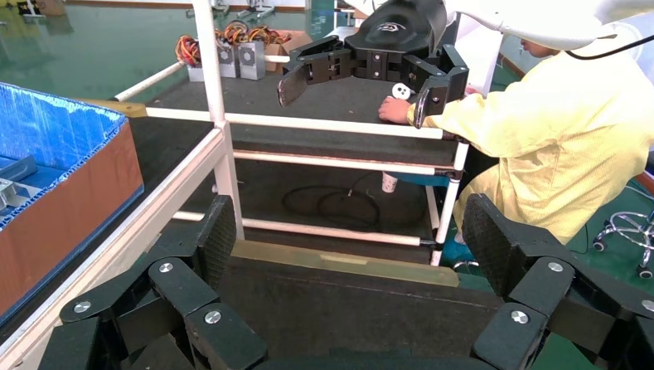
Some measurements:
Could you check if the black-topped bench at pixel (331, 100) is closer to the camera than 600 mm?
no

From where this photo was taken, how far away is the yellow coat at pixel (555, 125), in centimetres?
95 cm

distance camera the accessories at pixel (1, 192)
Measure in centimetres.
34 cm

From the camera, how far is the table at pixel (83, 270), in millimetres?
316 mm

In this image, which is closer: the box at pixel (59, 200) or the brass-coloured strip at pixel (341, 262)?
the box

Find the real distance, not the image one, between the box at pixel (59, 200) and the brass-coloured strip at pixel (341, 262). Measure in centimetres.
42 cm

